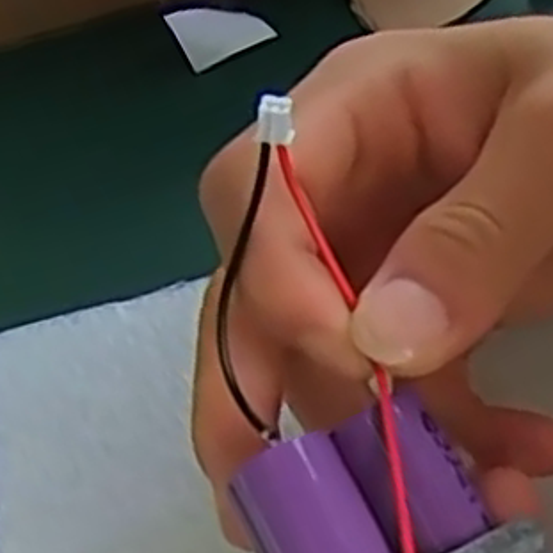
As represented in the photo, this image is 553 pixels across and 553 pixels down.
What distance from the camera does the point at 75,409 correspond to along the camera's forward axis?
0.853ft

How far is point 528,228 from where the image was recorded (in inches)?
7.33

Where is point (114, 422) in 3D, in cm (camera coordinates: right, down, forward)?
(-3.4, 3.1, 25.7)

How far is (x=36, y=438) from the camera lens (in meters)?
0.256

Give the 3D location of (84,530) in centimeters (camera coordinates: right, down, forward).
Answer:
(-3.8, 5.0, 24.2)

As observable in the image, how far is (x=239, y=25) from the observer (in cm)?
35.2

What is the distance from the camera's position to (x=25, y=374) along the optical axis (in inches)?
10.57

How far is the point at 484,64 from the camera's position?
203 millimetres

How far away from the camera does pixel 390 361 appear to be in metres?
0.179

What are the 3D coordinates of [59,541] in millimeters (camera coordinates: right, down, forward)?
(-43, 52, 242)

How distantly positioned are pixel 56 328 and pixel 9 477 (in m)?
0.038

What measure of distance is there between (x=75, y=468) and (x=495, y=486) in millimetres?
99

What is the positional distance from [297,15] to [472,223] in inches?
7.61

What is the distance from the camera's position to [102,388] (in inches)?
10.32

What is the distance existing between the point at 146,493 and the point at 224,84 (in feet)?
0.491

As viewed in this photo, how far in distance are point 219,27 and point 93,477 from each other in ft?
0.517

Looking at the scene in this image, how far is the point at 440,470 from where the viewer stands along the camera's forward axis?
18.1 cm

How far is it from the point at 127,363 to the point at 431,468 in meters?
0.102
